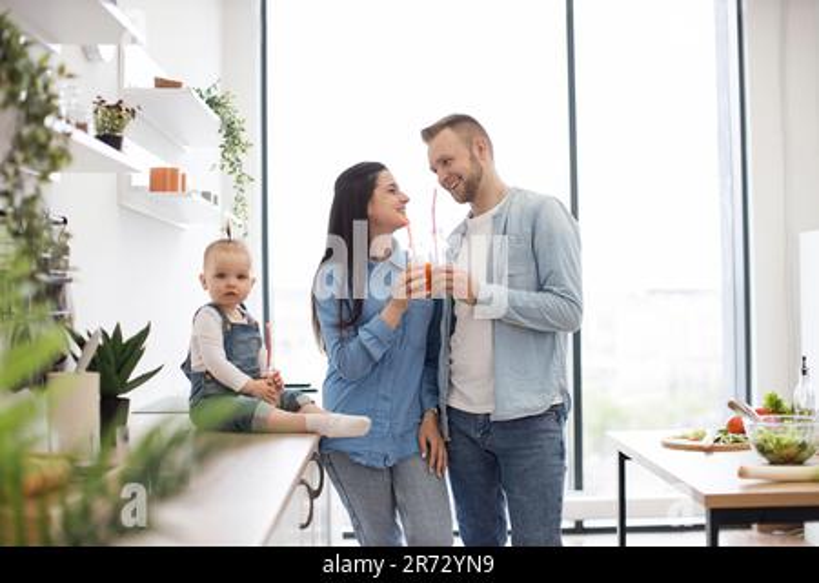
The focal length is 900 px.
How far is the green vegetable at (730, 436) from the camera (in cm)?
268.2
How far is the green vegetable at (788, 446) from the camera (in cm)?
223.4
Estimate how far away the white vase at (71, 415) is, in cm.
146.5
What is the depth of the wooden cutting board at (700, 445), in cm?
260.2
